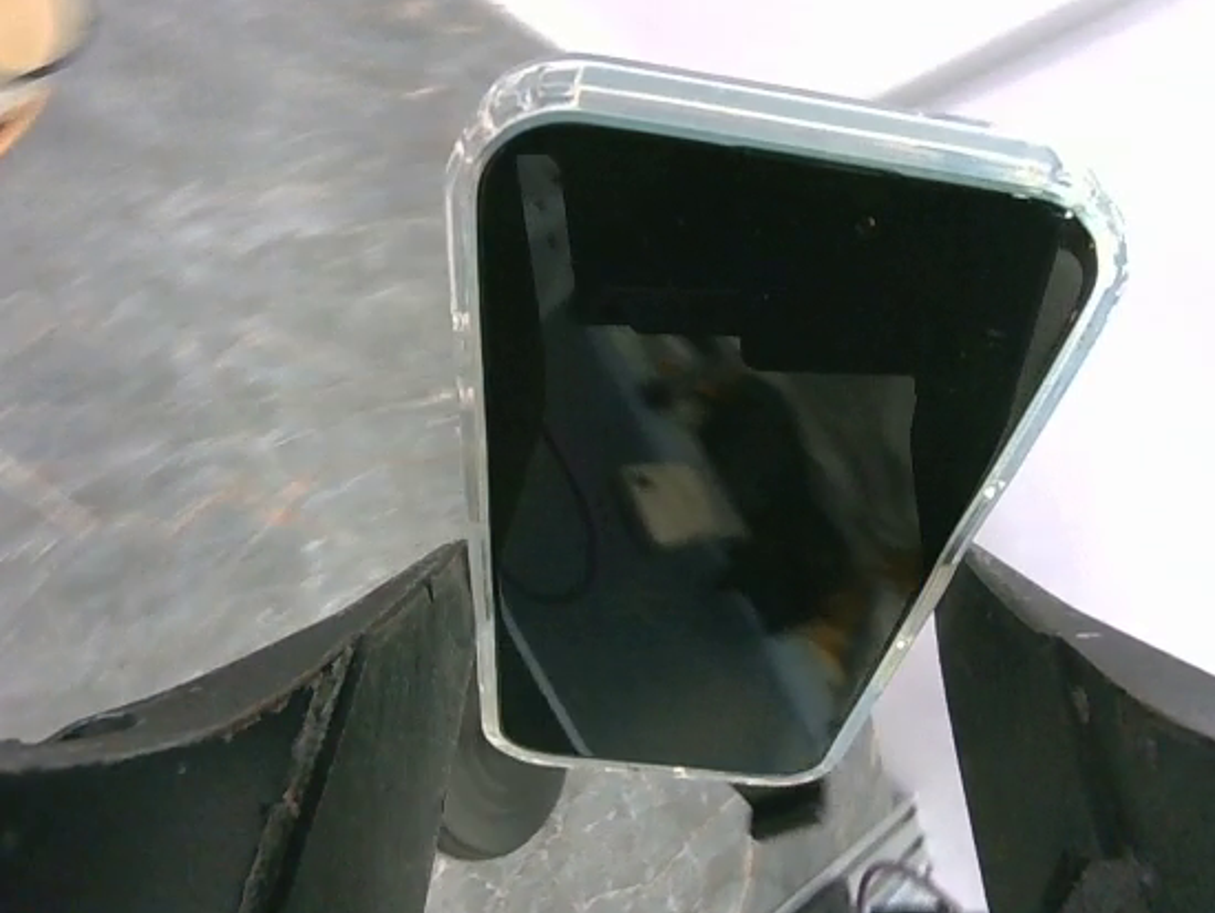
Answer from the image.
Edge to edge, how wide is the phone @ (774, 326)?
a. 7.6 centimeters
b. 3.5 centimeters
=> a.
